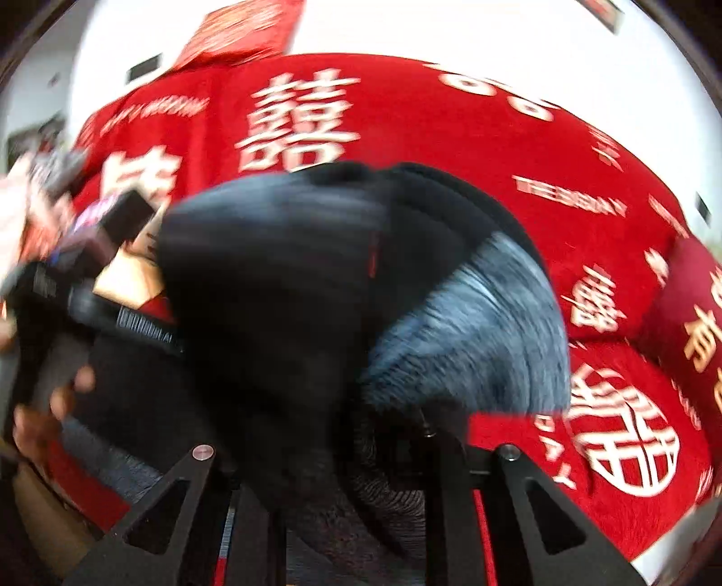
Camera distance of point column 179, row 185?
51.9 cm
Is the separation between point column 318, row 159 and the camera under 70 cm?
yes
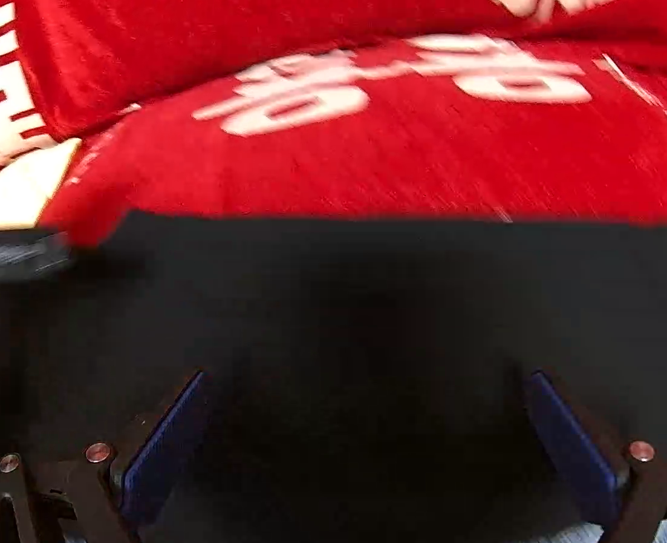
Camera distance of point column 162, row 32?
32.5 cm
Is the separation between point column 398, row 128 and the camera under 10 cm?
no
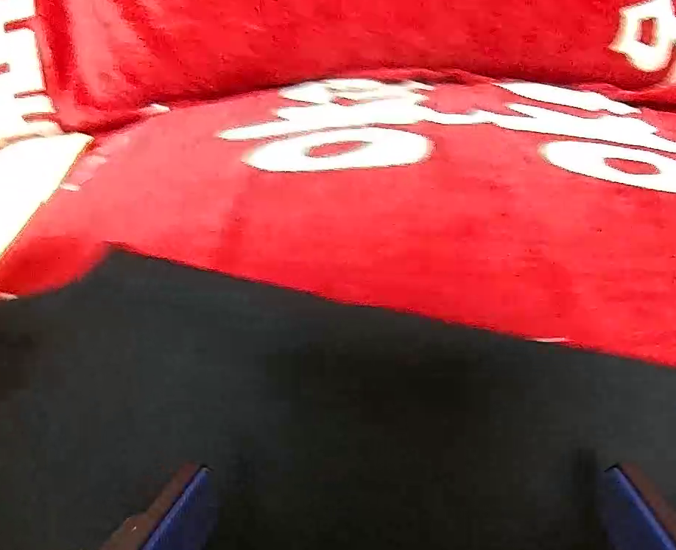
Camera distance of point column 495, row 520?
10.5 cm
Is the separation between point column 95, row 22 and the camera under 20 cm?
no
